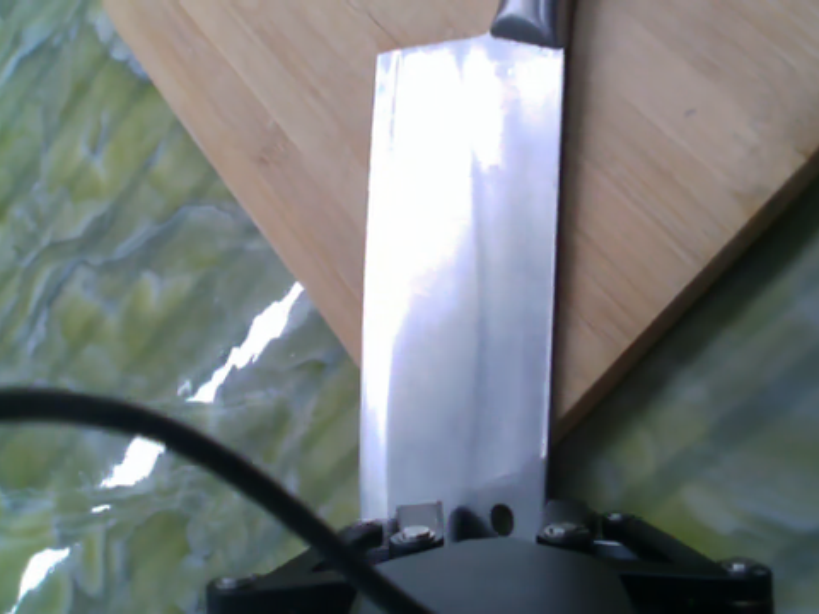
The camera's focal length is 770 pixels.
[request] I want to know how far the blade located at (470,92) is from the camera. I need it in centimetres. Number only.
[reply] 26.6
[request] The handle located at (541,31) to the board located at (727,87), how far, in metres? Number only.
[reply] 0.063
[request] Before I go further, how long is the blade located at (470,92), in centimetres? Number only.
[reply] 15.8
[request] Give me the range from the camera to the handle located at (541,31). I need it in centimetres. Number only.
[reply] 25.2
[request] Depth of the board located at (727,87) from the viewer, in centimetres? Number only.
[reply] 23.2
